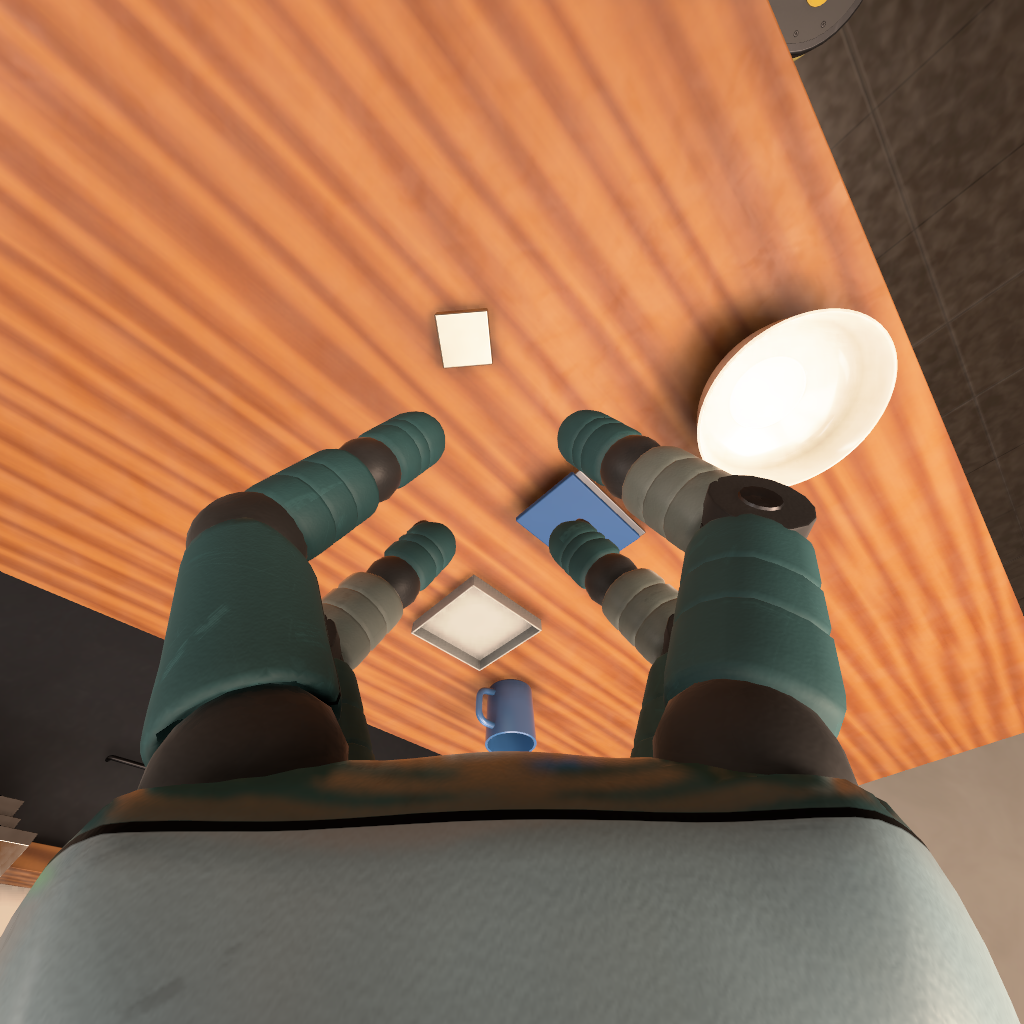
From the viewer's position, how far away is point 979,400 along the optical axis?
141.3cm

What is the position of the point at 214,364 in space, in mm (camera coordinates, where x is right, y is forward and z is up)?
(-297, 418, 147)

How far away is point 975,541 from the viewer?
578 millimetres

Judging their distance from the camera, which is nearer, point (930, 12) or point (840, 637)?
point (840, 637)

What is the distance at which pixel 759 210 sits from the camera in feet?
1.167

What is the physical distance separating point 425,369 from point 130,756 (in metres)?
2.010

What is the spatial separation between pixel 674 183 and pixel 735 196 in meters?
0.054

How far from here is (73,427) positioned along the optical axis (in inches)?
17.81

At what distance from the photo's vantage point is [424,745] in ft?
2.842

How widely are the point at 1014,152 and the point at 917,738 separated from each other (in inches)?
56.50

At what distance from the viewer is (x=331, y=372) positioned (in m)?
0.425

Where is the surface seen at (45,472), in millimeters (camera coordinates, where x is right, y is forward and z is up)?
(-538, 483, 46)

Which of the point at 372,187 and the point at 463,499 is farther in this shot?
the point at 463,499

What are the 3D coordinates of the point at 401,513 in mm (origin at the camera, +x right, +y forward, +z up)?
(-139, 528, -2)

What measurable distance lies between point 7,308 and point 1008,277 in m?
2.110

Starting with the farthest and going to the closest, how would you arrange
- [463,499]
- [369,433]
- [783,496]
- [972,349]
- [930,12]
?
[972,349] → [930,12] → [463,499] → [369,433] → [783,496]

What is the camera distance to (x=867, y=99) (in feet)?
3.206

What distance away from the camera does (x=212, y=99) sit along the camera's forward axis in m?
0.309

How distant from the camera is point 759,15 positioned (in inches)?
11.47

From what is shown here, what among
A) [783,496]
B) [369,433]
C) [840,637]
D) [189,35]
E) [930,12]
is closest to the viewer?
[783,496]

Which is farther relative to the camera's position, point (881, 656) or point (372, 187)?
point (881, 656)

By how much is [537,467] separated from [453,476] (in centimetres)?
10.0

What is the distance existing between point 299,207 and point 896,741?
1.372 metres
